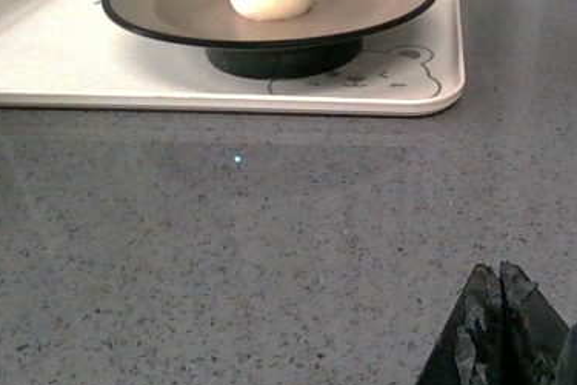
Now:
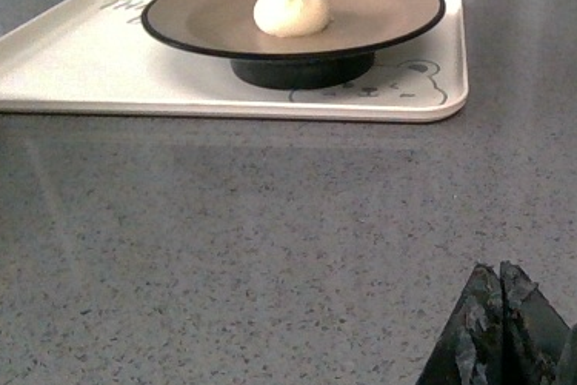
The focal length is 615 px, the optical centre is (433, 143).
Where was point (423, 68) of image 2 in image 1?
[416, 54]
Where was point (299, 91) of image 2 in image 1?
[279, 81]
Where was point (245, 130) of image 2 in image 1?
[218, 125]
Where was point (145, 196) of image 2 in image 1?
[102, 203]
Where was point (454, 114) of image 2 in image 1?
[449, 107]
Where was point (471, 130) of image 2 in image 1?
[468, 124]
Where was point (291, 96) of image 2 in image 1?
[270, 86]
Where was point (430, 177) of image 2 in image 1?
[422, 180]
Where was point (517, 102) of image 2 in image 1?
[519, 92]
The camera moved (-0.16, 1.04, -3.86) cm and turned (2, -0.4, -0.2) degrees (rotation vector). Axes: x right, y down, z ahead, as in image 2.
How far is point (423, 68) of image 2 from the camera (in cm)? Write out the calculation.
In image 1: (416, 54)
Lens distortion: small
Corrected for the turn = (416, 54) rotated by (-2, 0.4, 0.2) degrees = (421, 76)
Parallax in y = 76 - 68 = 8 px, too small to triangulate
Depth ≈ 49.6 cm
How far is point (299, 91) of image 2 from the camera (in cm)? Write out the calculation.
In image 1: (279, 81)
Lens distortion: small
Corrected for the turn = (279, 81) rotated by (-2, 0.4, 0.2) degrees = (284, 102)
Parallax in x = 284 - 299 = -15 px
Pixels from centre = 284 - 433 = -149 px
Depth = (focal length × move right - pixels from centre × move ahead) / parallax = (615 × (-0.16) - (-149) × (-3.86)) / (-15) = (-98.4 - 575.14) / (-15) = -673.54 / (-15) = 44.9 cm
